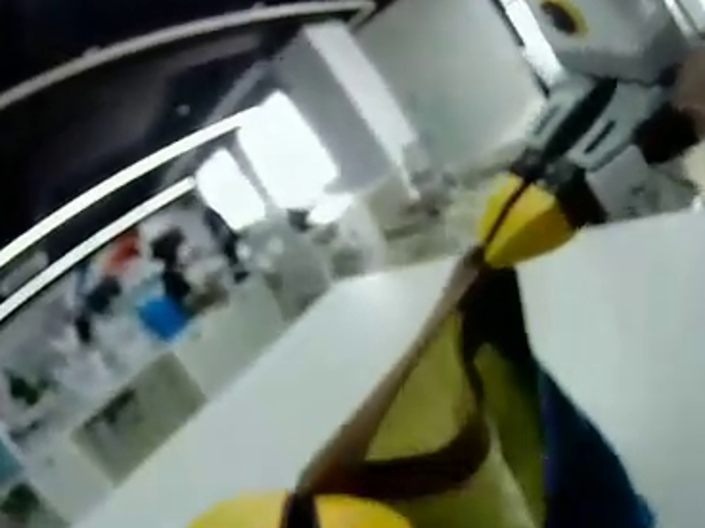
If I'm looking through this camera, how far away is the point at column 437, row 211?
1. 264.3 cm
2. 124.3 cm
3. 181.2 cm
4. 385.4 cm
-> 4. 385.4 cm
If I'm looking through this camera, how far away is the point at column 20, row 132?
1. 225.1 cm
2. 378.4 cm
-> 1. 225.1 cm
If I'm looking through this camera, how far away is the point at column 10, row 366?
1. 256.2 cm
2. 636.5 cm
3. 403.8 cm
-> 3. 403.8 cm
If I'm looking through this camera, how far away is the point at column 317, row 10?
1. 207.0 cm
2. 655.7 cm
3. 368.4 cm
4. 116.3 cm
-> 3. 368.4 cm
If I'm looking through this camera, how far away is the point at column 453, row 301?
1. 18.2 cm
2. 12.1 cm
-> 1. 18.2 cm
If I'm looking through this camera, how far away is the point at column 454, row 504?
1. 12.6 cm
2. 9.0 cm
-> 1. 12.6 cm
